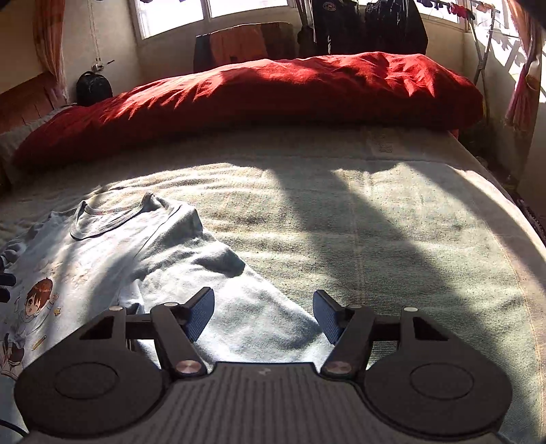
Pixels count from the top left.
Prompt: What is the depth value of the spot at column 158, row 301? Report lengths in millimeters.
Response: 211 mm

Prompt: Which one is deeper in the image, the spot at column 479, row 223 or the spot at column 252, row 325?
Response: the spot at column 479, row 223

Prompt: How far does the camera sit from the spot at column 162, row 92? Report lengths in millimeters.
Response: 616 mm

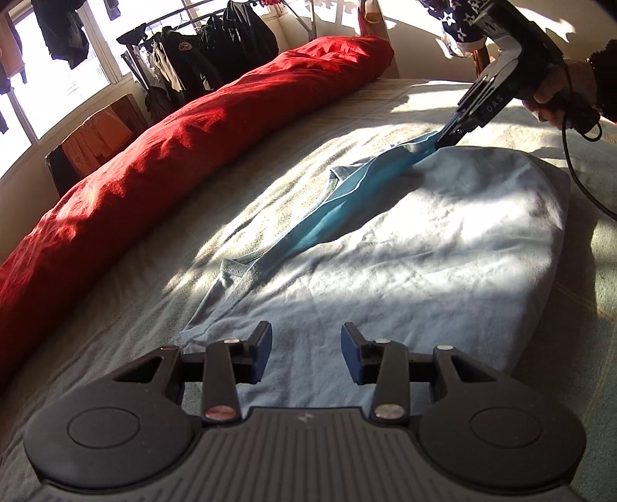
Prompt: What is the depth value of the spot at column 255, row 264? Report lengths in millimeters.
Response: 292 mm

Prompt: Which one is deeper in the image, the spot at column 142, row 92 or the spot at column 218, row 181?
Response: the spot at column 142, row 92

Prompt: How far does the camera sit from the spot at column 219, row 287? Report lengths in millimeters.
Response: 299 mm

